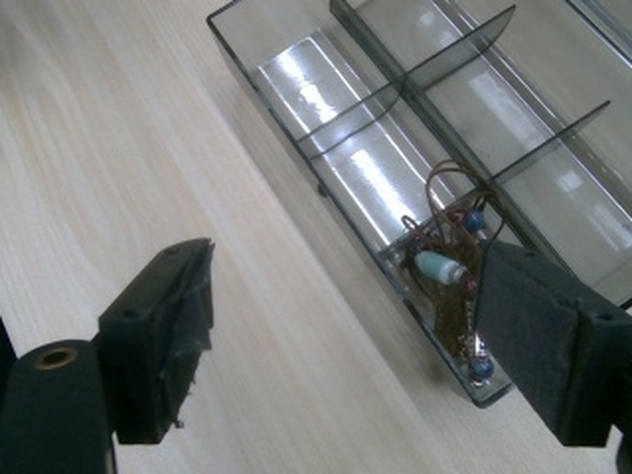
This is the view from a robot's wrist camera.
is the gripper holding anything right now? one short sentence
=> The gripper is open and doesn't appear to be holding anything.
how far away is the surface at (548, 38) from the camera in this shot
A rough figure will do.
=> Around 21 centimeters.
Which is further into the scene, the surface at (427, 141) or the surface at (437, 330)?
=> The surface at (427, 141).
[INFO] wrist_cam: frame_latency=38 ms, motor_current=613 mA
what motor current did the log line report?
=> 613 mA
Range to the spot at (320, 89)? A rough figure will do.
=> Around 22 centimeters.
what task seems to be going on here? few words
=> Probably picking up or sorting beaded jewelry
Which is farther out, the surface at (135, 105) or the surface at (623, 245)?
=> The surface at (135, 105).
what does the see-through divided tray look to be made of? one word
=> Plastic
